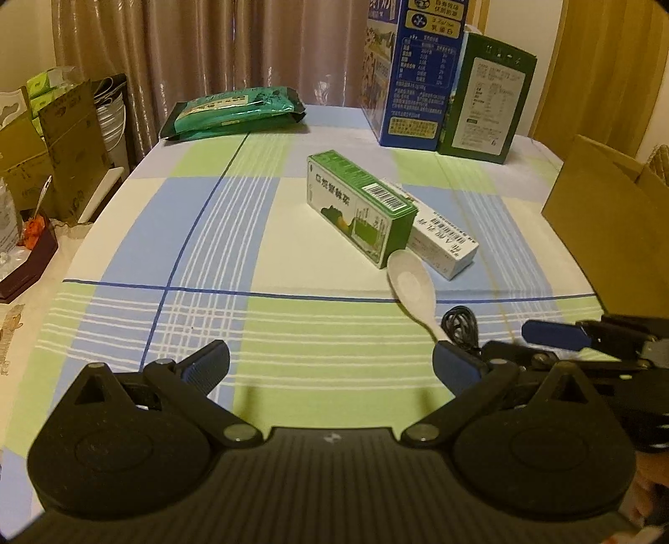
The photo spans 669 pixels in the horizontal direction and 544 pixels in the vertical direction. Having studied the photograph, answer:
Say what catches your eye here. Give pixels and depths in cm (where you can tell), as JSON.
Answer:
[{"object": "checked tablecloth", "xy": [259, 234], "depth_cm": 28.6}, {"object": "white box", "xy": [443, 242], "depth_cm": 25.7}, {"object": "brown cardboard box", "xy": [610, 234]}, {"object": "green box", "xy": [359, 205], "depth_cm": 25.2}, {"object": "white spoon", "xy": [412, 293], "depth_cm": 25.2}]

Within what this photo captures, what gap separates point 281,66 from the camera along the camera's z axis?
1.116m

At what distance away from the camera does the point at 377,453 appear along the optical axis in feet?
0.178

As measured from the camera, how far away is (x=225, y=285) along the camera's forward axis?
243 millimetres

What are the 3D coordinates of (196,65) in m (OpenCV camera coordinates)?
(-0.595, -0.887, 1.068)

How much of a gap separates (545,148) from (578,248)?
42.5 centimetres

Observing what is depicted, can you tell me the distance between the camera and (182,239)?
0.898 ft

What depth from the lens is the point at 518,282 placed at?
0.270 m

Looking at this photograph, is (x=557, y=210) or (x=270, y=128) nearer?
(x=557, y=210)

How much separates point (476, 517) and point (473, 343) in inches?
7.34

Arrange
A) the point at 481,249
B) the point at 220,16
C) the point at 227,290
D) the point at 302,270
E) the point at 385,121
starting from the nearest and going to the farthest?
the point at 227,290, the point at 302,270, the point at 481,249, the point at 385,121, the point at 220,16

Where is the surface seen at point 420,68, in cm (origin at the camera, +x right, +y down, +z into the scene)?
(11.8, -26.8, 34.7)

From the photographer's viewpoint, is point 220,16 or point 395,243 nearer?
point 395,243

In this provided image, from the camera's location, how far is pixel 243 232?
286mm

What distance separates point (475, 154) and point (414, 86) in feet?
0.497

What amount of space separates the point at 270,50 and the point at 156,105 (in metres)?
0.595

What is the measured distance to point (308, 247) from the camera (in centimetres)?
27.9

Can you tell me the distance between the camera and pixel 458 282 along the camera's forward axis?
0.265 metres
